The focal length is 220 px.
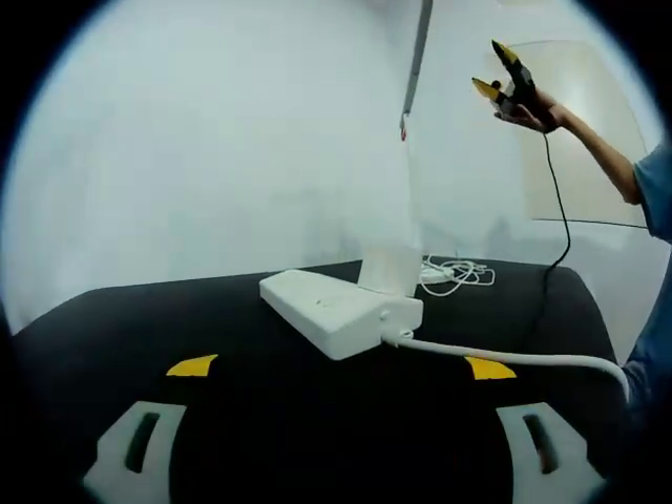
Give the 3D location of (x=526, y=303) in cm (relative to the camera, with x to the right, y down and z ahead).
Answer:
(24.6, 6.3, 21.7)

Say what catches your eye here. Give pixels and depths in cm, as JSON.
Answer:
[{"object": "lamp", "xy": [390, 273], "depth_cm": 21.4}, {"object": "power strip", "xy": [338, 313], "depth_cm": 16.8}]

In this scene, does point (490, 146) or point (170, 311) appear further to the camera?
point (490, 146)

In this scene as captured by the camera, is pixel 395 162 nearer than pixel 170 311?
No

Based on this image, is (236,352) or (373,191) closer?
(236,352)

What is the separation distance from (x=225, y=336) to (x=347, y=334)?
12.1 cm

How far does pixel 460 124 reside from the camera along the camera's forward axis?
0.66 metres

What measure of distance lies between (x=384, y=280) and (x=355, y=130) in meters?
0.70

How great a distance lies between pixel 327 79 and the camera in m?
0.63

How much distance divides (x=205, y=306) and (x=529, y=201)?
87.6cm

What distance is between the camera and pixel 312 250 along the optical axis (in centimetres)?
67.3

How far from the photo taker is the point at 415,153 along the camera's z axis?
850 millimetres

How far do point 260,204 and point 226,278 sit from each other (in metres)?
0.22

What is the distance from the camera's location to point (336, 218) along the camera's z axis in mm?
712

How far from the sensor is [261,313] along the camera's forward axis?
0.25 m

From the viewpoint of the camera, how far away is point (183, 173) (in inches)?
17.01

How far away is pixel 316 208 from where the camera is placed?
66.7 cm

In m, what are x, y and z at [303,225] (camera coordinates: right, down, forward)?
(-0.116, -0.094, 0.650)
